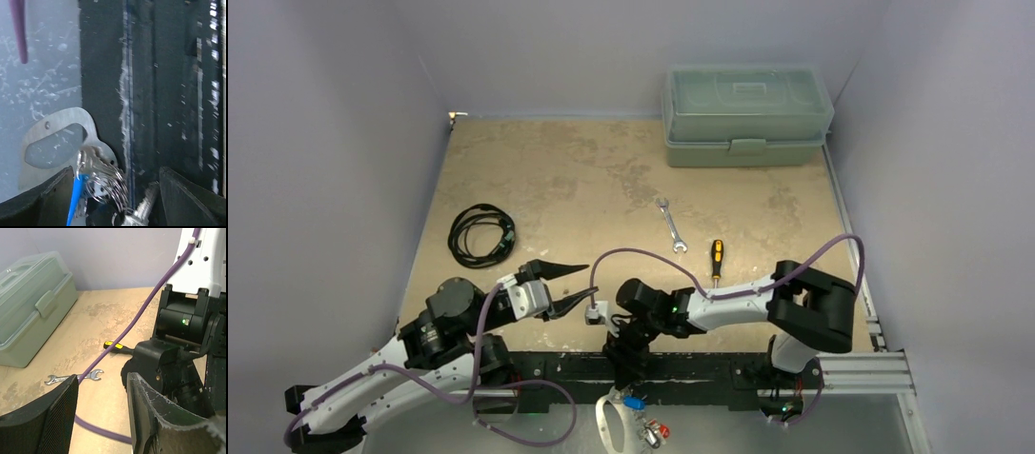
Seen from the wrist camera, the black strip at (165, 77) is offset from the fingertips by 3 cm right.
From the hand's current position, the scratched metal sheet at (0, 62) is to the left.
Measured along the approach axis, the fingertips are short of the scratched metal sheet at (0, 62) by 17 cm.
